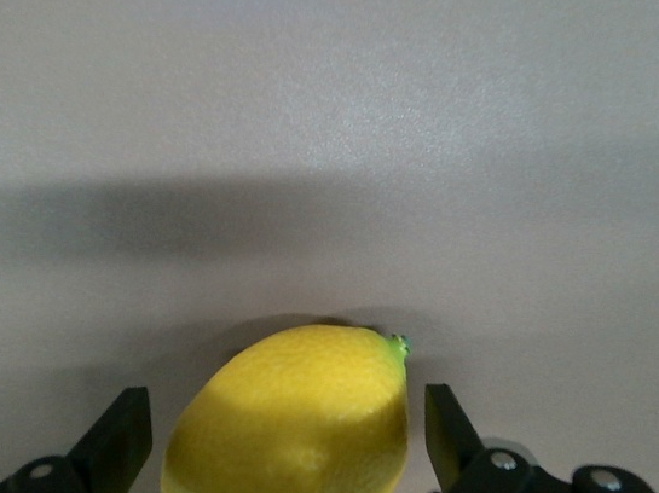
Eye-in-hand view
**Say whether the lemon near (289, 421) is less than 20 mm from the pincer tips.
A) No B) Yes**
A)

